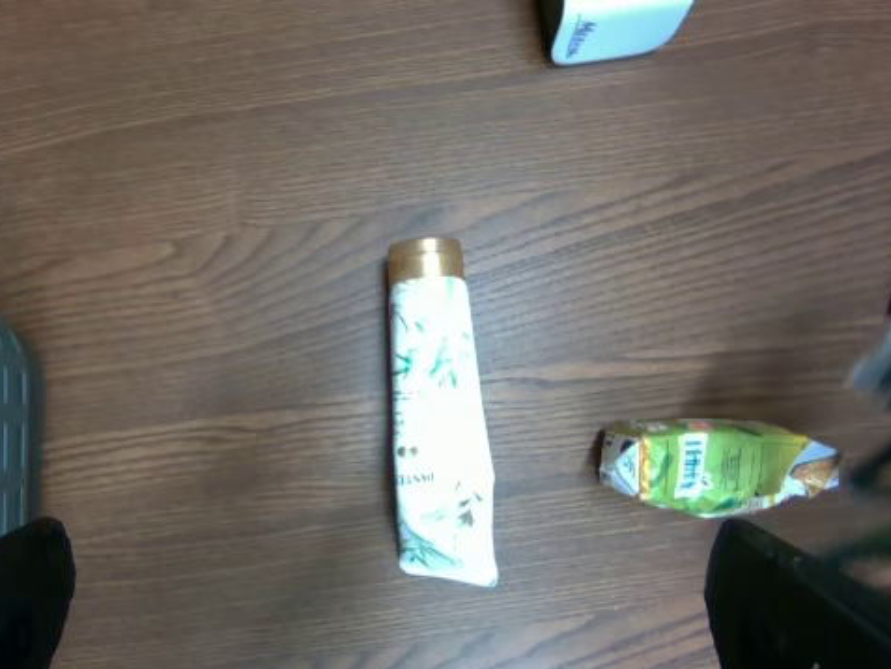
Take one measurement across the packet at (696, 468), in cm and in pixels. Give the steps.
Real span ≈ 13.5 cm
Opposite edges: (600, 468), (837, 468)
Apparent span = 837 − 600 = 237 px
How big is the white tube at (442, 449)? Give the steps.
Real span ≈ 20.1 cm
Opposite edges: (429, 240), (451, 578)
Apparent span = √((451 − 429)² + (578 − 240)²) = 339 px
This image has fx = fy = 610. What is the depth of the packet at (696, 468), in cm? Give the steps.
Distance from the camera = focal length × real span ÷ apparent span = 610 × 13.5 ÷ 237 = 34.7 cm
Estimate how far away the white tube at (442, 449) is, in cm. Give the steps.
Distance from the camera = focal length × real span ÷ apparent span = 610 × 20.1 ÷ 339 = 36.2 cm
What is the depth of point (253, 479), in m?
0.392
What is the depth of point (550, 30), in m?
0.426
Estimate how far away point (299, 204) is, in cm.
41.6
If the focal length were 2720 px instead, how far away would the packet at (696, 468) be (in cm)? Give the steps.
Distance from the camera = focal length × real span ÷ apparent span = 2720 × 13.5 ÷ 237 = 154.9 cm
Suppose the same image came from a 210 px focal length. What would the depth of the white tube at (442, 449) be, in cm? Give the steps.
Distance from the camera = focal length × real span ÷ apparent span = 210 × 20.1 ÷ 339 = 12.5 cm
